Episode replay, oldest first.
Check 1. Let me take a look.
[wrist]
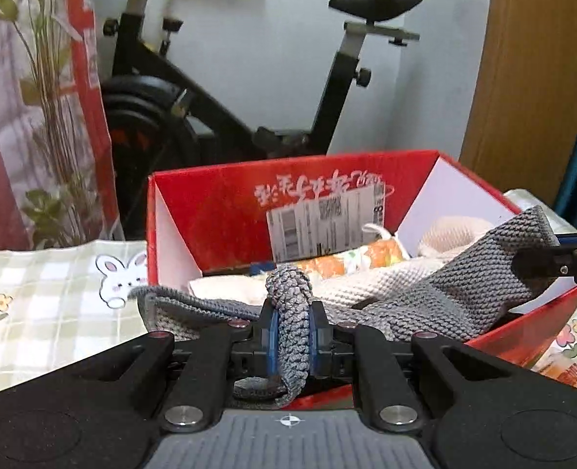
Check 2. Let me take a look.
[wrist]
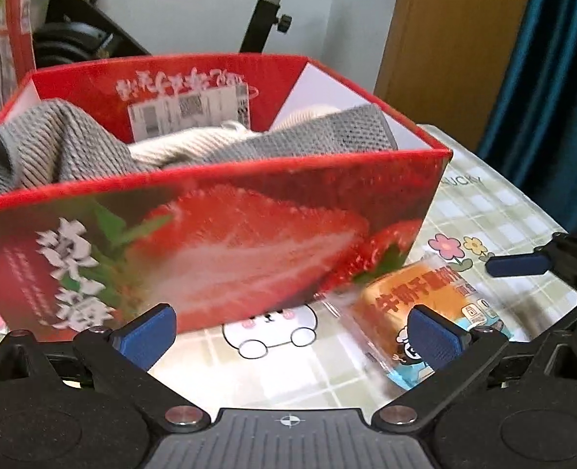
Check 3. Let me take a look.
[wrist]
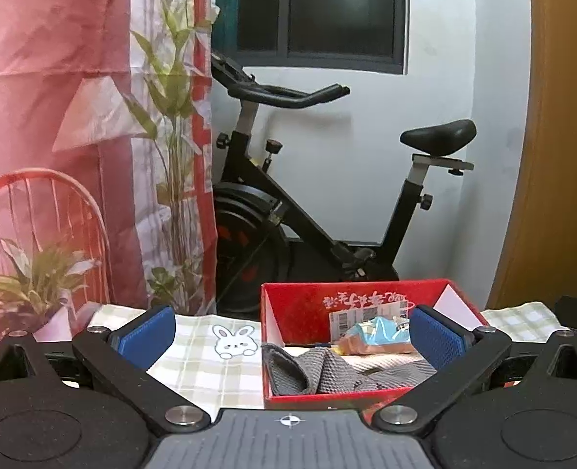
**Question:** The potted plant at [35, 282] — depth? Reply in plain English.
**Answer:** I'd estimate 47.3 cm.

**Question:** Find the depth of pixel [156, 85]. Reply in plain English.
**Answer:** Estimated at 74.4 cm.

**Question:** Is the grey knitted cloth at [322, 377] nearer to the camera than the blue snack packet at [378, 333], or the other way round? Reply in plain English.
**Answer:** The grey knitted cloth.

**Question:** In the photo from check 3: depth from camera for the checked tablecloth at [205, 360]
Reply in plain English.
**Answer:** 54.7 cm, roughly.

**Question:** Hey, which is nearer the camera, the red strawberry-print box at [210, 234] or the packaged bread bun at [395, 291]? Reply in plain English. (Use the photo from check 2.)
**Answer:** It looks like the red strawberry-print box is nearer.

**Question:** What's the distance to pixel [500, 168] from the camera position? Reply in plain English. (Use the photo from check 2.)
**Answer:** About 81.7 cm from the camera.

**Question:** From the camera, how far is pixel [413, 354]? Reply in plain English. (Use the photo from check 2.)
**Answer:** 20.7 cm from the camera.

